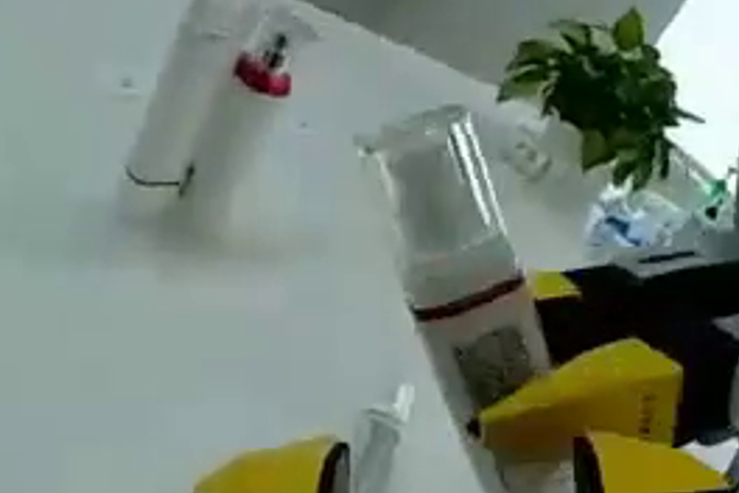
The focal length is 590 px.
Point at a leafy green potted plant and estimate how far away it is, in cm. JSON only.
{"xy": [597, 79], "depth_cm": 104.7}
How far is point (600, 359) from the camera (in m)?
0.129
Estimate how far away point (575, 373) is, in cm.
12.6
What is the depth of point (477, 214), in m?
0.130
